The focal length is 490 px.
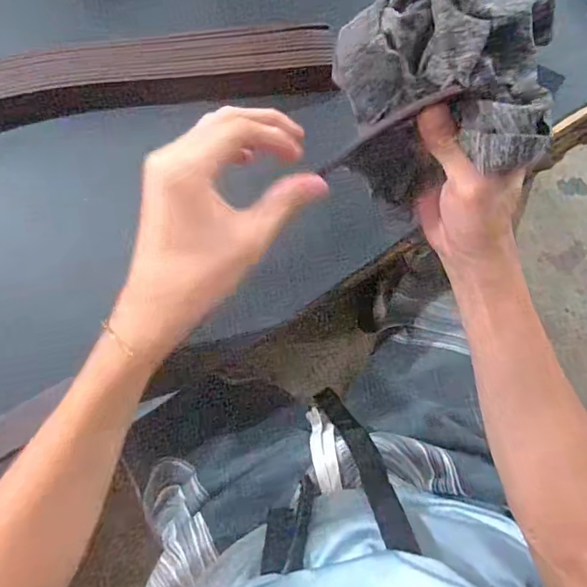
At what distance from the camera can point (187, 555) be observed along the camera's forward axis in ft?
1.53

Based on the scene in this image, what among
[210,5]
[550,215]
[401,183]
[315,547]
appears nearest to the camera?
[401,183]

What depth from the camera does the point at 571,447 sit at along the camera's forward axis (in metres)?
0.35

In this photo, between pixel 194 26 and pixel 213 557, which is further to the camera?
pixel 194 26

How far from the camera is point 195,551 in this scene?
46.5 cm

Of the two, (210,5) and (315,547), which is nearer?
(315,547)

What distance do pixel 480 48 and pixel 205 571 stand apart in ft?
1.49

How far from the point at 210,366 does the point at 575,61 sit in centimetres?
56.2

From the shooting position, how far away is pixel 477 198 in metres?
0.27

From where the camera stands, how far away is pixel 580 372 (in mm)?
1271

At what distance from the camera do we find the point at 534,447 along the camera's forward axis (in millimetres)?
359

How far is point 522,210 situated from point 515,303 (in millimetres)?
1090

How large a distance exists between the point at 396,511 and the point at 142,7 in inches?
23.93

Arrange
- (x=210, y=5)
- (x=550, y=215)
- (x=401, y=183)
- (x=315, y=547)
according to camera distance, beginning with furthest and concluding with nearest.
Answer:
(x=550, y=215)
(x=210, y=5)
(x=315, y=547)
(x=401, y=183)

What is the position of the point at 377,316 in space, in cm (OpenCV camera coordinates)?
(10.9, 2.3, 65.2)

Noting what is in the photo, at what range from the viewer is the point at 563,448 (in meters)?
0.35

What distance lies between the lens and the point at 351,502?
0.46 m

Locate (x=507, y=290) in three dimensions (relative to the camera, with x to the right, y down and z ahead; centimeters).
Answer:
(13.8, -0.5, 32.1)

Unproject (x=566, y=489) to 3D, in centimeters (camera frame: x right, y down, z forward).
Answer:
(18.4, 12.7, 35.8)

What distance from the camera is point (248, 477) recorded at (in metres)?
0.53

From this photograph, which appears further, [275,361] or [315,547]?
[275,361]

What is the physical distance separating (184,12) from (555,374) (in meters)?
0.57

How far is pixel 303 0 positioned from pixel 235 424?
0.54 meters
